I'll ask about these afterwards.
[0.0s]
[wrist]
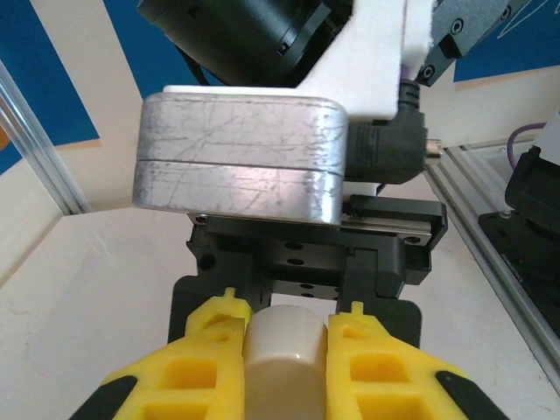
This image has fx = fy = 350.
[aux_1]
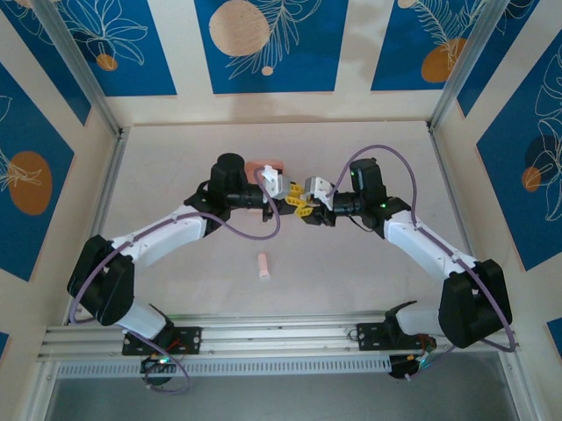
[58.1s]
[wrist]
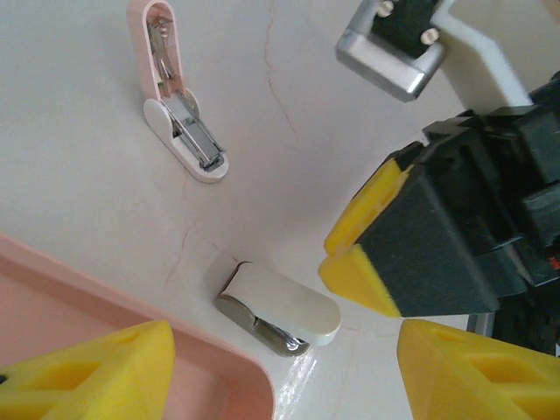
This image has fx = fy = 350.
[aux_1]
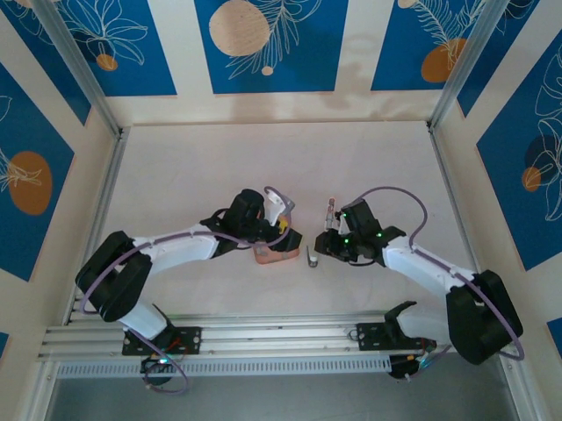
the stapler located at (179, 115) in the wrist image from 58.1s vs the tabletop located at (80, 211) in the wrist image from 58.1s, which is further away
The stapler.
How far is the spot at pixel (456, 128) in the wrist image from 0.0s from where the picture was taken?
630 mm.
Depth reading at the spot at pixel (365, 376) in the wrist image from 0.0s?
71 mm.
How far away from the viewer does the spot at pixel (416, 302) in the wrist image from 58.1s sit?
132 mm.
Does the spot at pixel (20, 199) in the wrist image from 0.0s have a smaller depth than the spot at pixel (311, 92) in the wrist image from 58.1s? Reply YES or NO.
NO.
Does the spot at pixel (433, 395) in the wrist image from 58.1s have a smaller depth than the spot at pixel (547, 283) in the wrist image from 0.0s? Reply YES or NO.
YES.
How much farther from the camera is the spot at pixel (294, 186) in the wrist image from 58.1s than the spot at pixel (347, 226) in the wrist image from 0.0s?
147 mm.
